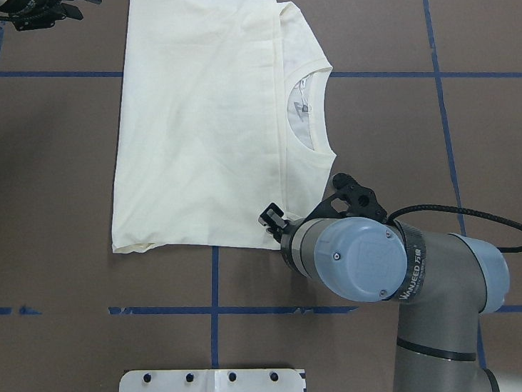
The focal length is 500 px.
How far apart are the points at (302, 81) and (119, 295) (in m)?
0.471
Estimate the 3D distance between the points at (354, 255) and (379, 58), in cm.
55.1
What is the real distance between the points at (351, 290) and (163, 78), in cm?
54.4
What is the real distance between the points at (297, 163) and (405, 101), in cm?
23.5
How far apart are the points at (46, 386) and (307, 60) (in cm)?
66.6
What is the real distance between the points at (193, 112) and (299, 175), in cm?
21.0
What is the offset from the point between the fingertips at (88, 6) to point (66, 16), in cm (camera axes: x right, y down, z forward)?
-2.4, 2.2, -2.8
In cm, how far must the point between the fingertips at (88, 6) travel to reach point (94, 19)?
17.9
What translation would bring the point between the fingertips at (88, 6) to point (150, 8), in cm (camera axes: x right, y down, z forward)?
6.9, -3.9, 16.5
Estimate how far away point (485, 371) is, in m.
0.493
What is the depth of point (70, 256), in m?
0.786
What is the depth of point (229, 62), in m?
0.899
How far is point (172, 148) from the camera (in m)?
0.838
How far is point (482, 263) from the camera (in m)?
0.492
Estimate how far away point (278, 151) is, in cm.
84.2
